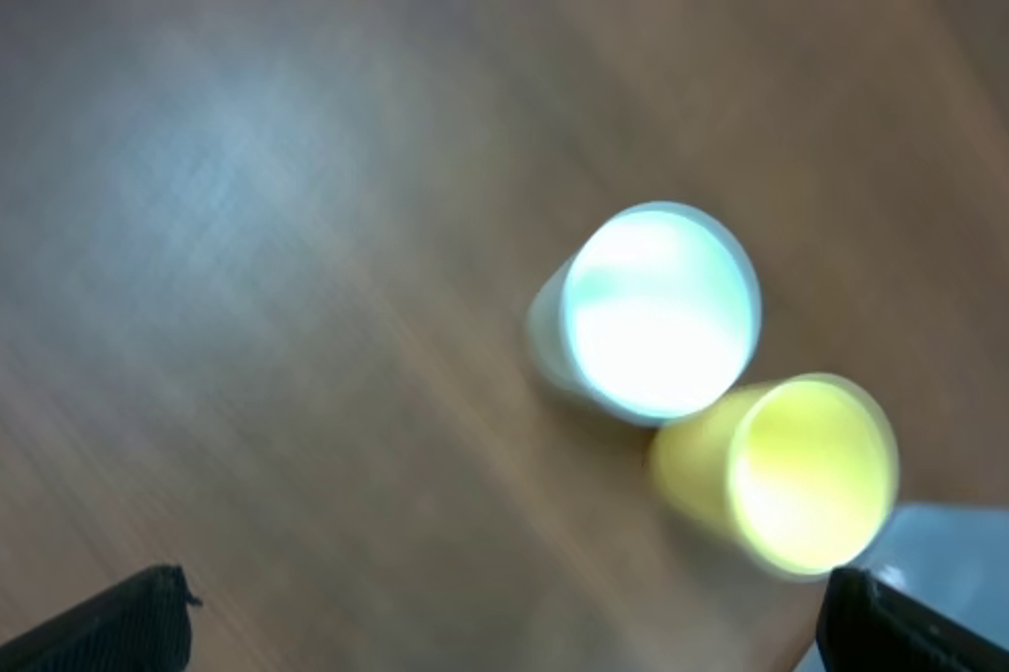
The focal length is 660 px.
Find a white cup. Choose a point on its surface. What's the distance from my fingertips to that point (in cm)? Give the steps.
Where the fingertips would meet: pixel (502, 599), depth ≈ 9.5 cm
White cup: pixel (644, 311), depth ≈ 27.8 cm
Forward = object depth − fingertip depth = 27.8 − 9.5 = 18.3 cm
Right of the fingertips ≈ 5.8 cm
Down from the fingertips ≈ -5.7 cm
Distance = √(forward² + right² + down²) = √(18.3² + 5.8² + (-5.7)²) = 20.0 cm
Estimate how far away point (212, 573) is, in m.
0.274
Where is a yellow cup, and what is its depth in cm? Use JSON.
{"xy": [776, 467], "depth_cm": 31.4}
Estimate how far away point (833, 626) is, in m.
0.092
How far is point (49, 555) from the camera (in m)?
0.258
